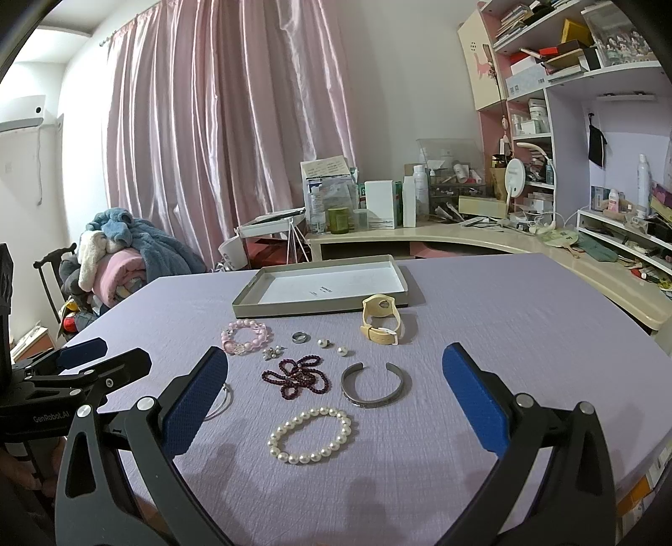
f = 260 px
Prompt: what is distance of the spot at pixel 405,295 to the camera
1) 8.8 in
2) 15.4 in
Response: 2)

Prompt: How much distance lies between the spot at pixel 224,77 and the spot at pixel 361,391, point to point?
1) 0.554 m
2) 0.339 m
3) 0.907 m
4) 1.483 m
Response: 4)

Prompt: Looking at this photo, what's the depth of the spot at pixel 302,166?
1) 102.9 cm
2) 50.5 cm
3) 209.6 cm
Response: 1)

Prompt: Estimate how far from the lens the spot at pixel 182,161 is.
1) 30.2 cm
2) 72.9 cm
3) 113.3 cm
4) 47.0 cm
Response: 3)

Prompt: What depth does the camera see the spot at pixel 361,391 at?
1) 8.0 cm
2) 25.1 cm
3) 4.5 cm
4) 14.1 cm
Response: 2)

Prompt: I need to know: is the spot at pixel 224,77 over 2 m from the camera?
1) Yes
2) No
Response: 2)

